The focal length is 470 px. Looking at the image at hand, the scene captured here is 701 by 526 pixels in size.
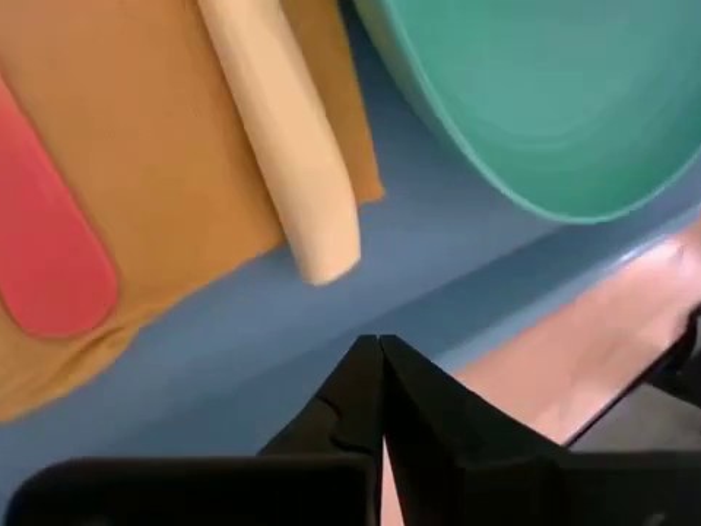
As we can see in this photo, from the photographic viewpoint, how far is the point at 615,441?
1.169 ft

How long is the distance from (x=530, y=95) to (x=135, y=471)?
0.546 feet

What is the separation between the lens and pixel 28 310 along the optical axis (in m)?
0.095

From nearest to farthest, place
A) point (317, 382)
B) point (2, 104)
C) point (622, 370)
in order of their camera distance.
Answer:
point (2, 104), point (317, 382), point (622, 370)

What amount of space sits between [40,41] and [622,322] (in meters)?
0.325

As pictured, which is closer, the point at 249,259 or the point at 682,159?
the point at 249,259

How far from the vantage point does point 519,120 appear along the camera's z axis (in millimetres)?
163

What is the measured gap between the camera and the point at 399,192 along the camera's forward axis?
15.4cm

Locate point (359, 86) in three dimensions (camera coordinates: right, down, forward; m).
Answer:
(0.002, -0.049, 0.133)

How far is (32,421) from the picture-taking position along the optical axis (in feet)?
0.347

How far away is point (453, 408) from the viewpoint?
71 mm

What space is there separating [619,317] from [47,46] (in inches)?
12.41

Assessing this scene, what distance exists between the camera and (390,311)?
0.546 feet

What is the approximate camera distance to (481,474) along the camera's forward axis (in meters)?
0.051

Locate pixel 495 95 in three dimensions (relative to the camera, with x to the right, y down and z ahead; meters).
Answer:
(0.047, -0.055, 0.157)

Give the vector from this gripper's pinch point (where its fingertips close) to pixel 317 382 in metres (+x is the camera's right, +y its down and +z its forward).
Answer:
(-0.015, 0.016, 0.033)

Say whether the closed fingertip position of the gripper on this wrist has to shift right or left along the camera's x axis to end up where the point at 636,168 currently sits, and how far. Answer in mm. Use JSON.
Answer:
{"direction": "right", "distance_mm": 94}

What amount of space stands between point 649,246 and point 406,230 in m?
0.129

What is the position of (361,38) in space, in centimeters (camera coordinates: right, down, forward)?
(0.3, -6.1, 12.9)

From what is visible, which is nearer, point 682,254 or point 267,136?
point 267,136

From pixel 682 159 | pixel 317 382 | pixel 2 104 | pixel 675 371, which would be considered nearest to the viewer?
pixel 2 104

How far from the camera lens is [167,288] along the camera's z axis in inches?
4.41

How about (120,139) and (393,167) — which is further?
(393,167)

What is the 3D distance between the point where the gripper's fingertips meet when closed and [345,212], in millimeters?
36

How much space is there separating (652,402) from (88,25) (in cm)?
44.1

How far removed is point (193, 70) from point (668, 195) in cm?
22.8

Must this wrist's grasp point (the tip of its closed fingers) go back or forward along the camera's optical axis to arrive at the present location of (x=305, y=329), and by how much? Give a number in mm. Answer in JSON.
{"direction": "forward", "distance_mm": 38}
